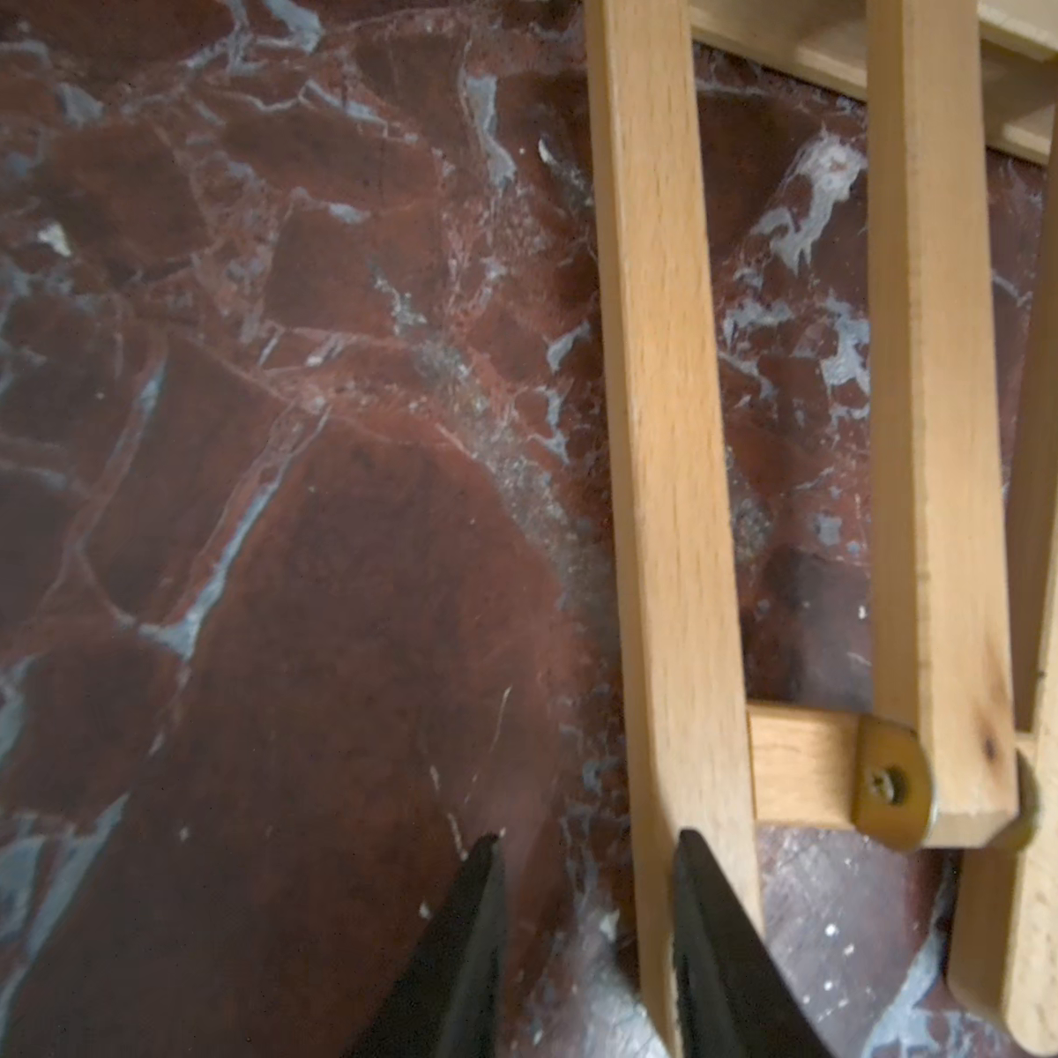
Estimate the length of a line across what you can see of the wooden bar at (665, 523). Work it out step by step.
Real size ≈ 2.1 cm
Edges: (613, 527), (730, 520)
Size in pixels = √((730 − 613)² + (527 − 520)²) = 117 px
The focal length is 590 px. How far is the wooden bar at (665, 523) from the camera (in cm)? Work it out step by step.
Distance = focal length × real size / size in pixels = 590 × 2.1 / 117 = 10.6 cm
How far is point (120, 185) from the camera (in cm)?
11.7
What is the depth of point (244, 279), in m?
0.120
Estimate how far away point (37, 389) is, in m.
0.105
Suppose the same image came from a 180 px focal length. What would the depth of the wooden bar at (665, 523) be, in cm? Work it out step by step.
Distance = focal length × real size / size in pixels = 180 × 2.1 / 117 = 3.2 cm
